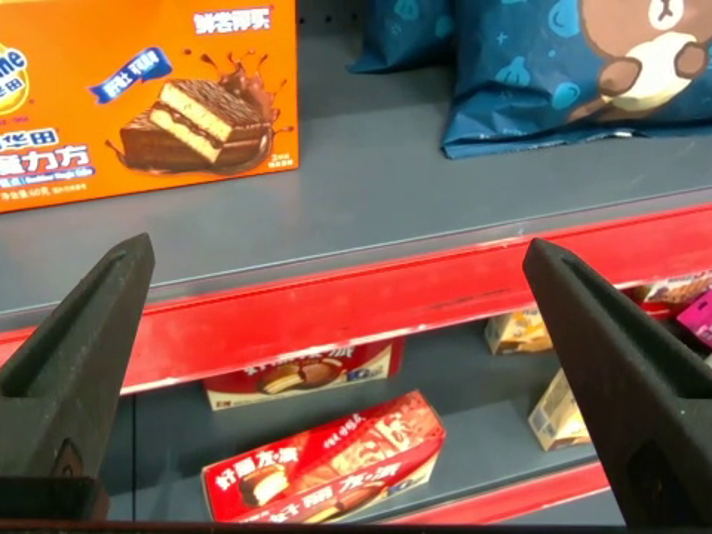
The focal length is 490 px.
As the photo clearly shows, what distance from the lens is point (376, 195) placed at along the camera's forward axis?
0.907ft

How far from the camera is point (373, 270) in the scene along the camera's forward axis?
0.240 metres

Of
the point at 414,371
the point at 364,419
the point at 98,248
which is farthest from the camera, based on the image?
the point at 414,371

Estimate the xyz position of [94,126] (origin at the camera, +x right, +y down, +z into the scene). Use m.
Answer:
(-0.134, -0.072, 0.235)

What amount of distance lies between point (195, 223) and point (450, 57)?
11.69 inches

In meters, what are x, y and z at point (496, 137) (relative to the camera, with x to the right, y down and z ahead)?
(0.087, -0.081, 0.312)

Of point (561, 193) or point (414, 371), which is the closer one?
point (561, 193)

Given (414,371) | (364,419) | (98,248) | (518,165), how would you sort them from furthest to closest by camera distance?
(414,371) → (364,419) → (518,165) → (98,248)

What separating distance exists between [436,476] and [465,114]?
44.8 cm

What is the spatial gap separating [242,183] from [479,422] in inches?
19.78

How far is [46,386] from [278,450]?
44.9 cm

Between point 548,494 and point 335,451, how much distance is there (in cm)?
30.3

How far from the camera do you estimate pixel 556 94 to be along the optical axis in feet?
0.967

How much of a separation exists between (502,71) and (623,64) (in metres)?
0.067

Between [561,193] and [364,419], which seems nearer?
[561,193]

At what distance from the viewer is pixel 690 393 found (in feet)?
0.280

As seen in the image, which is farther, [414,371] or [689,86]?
[414,371]

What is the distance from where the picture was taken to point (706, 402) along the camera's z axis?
0.080m

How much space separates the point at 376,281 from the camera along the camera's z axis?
242 millimetres

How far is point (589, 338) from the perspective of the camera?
10.0 cm

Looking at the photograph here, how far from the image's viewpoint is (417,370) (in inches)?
27.59

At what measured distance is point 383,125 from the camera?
13.35 inches

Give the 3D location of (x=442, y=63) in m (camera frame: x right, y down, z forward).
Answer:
(0.075, -0.178, 0.429)
